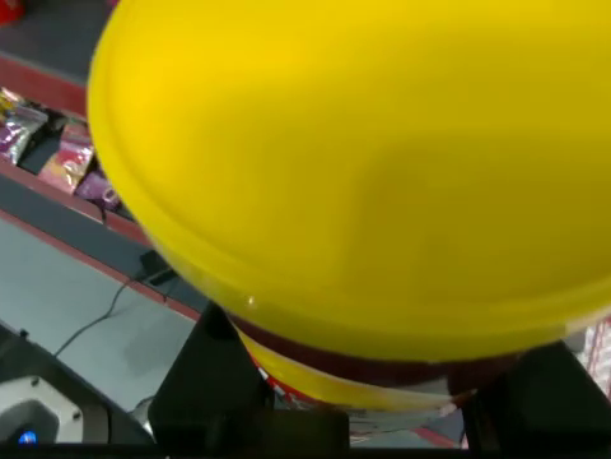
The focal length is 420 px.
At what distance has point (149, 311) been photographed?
4.337 ft

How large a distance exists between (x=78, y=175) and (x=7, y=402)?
0.64 m

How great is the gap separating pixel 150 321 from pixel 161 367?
0.14m

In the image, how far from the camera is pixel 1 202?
4.763 ft

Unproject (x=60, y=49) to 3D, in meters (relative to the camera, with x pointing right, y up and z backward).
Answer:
(-0.293, 0.216, -0.518)

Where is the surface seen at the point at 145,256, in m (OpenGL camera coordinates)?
(-0.476, -0.082, -1.278)

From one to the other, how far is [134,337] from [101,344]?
4.18 inches

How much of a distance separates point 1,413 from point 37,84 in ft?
1.17

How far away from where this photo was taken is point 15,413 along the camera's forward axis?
424mm

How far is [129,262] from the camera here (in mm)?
1285

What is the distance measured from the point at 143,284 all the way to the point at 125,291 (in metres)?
0.14

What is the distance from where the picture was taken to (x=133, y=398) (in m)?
1.24

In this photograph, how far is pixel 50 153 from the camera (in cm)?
102.4

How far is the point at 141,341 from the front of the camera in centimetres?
129.6

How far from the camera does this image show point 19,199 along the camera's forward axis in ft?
4.75

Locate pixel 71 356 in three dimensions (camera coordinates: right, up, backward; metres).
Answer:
(-0.711, -0.386, -1.315)

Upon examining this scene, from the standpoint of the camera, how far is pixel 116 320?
133.1cm

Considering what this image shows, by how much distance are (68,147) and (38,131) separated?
127 millimetres
